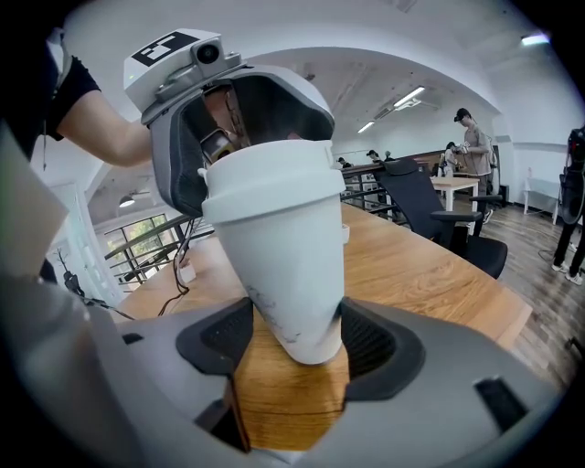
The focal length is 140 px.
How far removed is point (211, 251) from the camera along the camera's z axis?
21.68 inches

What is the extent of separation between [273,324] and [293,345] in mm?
28

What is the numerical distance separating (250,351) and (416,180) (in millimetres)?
1342

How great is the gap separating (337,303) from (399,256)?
25.5 cm

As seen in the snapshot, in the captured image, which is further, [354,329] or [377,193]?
[377,193]

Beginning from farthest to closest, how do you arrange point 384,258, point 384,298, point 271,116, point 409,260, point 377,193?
point 377,193, point 384,258, point 409,260, point 384,298, point 271,116

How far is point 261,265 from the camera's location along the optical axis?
6.1 centimetres

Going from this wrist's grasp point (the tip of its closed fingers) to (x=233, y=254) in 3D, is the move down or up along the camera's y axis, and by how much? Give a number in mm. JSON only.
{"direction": "up", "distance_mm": 42}

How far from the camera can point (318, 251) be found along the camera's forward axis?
0.064 meters

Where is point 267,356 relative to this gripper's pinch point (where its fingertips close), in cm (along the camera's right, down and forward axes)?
(-2.8, 9.7, 2.5)

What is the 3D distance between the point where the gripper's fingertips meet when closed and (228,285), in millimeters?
250

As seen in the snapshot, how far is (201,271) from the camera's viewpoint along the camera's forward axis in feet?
1.278

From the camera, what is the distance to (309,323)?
78 millimetres

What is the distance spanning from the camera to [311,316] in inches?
2.98

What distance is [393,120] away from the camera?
3388 mm

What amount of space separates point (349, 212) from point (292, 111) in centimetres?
66.1

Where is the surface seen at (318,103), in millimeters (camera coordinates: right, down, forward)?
(14, -79, 66)

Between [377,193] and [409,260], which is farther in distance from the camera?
[377,193]

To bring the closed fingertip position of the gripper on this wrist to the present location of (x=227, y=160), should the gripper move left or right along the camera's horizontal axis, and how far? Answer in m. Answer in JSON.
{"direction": "left", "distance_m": 0.021}

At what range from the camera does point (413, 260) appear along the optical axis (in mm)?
222

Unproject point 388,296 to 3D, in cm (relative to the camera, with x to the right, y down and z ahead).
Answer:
(13.8, 9.7, 17.3)

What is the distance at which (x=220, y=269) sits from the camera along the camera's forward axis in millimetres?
377

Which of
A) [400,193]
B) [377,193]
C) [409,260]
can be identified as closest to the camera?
[409,260]

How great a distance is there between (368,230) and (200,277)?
1.753 ft

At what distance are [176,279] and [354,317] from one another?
0.518 m

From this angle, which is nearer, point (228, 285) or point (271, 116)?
point (271, 116)

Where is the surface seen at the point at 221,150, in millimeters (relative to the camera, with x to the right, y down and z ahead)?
(-86, -94, 134)
